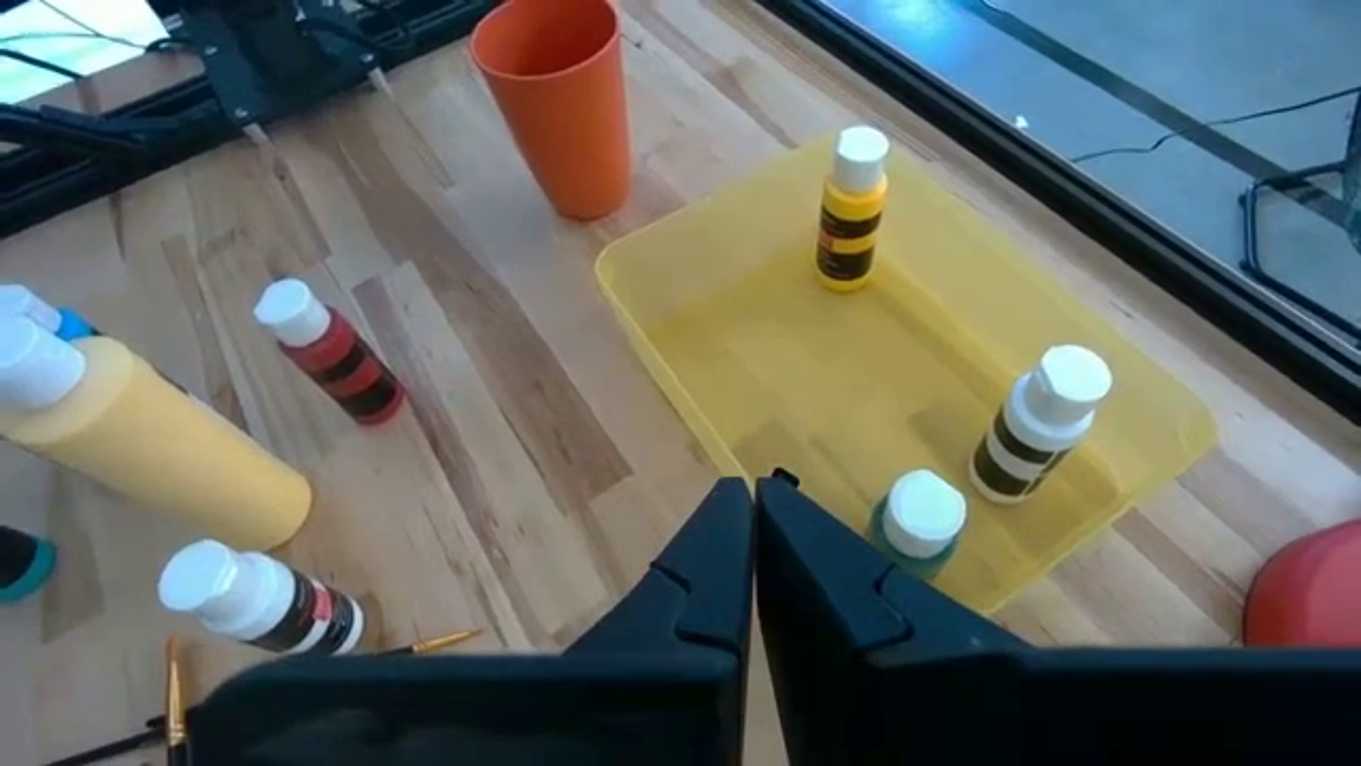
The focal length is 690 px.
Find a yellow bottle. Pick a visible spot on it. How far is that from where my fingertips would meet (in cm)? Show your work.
Where the fingertips would meet: pixel (762, 502), depth ~ 10.9 cm
Yellow bottle: pixel (96, 413), depth ~ 26.1 cm
Forward = object depth - fingertip depth = 26.1 - 10.9 = 15.2 cm
Right of the fingertips ~ -23.9 cm
Down from the fingertips ~ -0.7 cm
Total distance = sqrt(forward**2 + right**2 + down**2) = sqrt(15.2**2 + (-23.9)**2 + (-0.7)**2) = 28.3 cm
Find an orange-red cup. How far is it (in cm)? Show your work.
Pixel: (545, 41)
Opposite edges: (503, 113), (624, 103)
Size in the image = sqrt((624 - 503)**2 + (113 - 103)**2) = 121 px
Physical size ~ 7.0 cm
Distance = focal length * physical size / size in the image = 690 * 7.0 / 121 = 39.9 cm
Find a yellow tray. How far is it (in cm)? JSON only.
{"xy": [838, 386], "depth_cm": 39.3}
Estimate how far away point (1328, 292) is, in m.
1.378
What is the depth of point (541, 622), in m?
0.338
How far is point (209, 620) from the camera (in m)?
0.264
